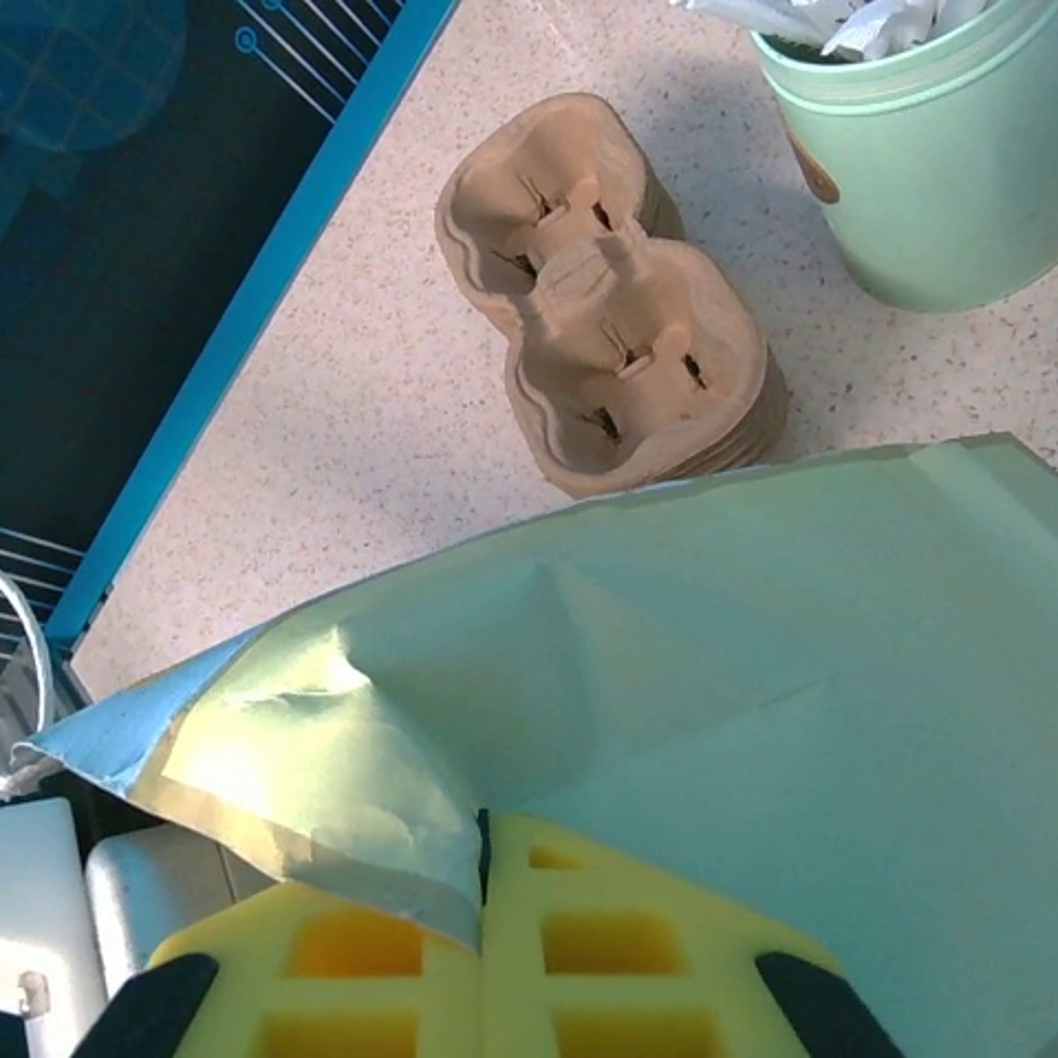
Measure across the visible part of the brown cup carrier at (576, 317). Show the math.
True size ≈ 9.4 cm
Edges: (508, 354), (701, 253)
Apparent size = √((701 − 508)² + (354 − 253)²) = 218 px
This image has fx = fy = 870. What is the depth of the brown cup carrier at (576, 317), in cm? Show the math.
Depth = focal length × true size / apparent size = 870 × 9.4 / 218 = 37.5 cm
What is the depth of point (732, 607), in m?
0.132
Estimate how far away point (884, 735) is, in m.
0.131
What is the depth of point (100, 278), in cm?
65.9
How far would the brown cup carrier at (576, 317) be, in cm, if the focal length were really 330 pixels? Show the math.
Depth = focal length × true size / apparent size = 330 × 9.4 / 218 = 14.2 cm
